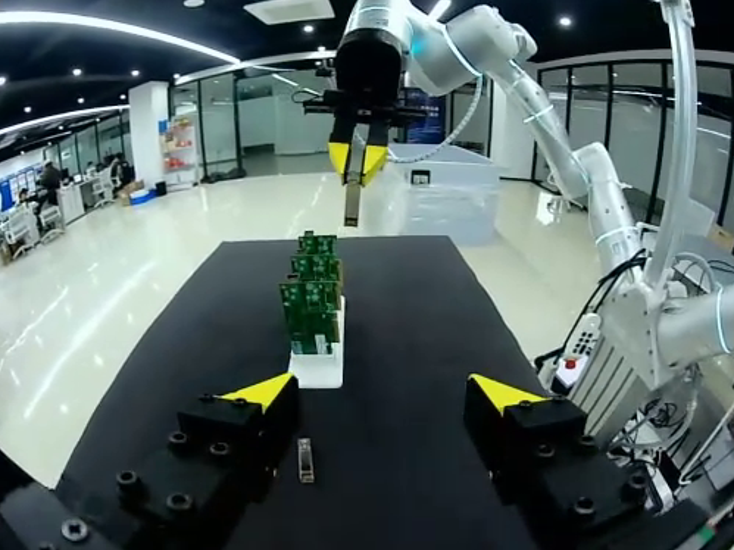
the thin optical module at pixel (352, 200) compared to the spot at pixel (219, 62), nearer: thin optical module at pixel (352, 200)
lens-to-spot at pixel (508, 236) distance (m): 3.0
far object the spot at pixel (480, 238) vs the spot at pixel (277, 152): spot at pixel (277, 152)
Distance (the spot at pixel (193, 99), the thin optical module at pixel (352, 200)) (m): 6.7
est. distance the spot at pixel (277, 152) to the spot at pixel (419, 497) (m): 6.1
